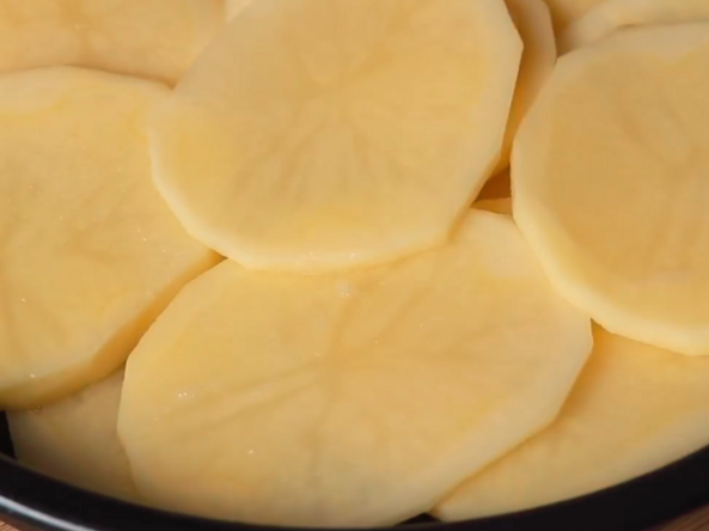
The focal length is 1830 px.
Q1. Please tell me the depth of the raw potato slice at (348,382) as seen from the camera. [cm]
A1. 28.7 cm.

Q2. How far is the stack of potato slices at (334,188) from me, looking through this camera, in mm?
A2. 306 mm.

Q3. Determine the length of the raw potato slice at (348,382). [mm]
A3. 75 mm.

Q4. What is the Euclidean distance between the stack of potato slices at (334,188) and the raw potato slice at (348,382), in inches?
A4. 1.4 in.

